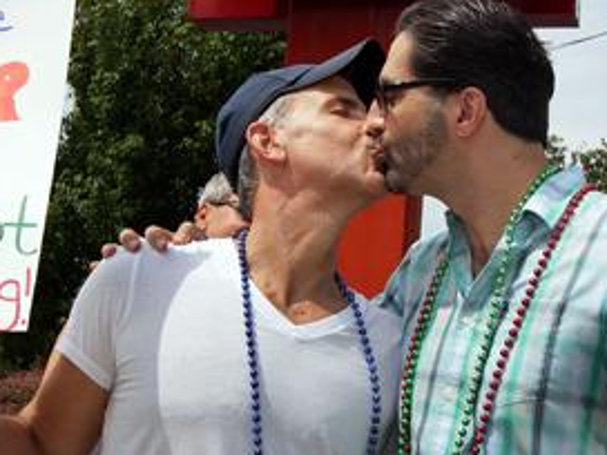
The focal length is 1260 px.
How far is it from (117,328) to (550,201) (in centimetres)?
78

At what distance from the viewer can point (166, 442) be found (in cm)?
218

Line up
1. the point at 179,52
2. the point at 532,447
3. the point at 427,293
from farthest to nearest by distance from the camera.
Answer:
the point at 179,52 > the point at 427,293 > the point at 532,447

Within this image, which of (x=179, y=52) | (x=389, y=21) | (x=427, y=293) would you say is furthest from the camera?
(x=179, y=52)

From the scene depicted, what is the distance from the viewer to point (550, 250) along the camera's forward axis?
6.59ft

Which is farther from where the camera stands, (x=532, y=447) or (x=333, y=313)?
(x=333, y=313)

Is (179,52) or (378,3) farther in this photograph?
(179,52)

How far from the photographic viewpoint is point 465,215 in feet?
7.24

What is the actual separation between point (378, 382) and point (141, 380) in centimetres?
41

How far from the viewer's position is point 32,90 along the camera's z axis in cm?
252

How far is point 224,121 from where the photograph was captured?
8.72 ft

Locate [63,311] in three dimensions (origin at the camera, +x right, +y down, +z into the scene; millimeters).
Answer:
(-2315, 804, 12546)

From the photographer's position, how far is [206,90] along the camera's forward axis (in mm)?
12531

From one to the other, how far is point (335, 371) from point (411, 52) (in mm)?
582

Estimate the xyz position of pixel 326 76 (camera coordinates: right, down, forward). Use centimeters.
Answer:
(5, -30, 250)

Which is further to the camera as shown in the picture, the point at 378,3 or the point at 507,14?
the point at 378,3

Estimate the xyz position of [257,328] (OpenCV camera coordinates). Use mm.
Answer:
(-79, 178, 2251)

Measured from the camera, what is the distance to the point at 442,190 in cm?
221

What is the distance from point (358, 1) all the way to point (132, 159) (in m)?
6.84

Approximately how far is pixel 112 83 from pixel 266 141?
9949 millimetres

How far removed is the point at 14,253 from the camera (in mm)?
2428

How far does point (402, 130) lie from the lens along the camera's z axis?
2.23 m

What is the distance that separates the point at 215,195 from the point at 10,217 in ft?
5.75
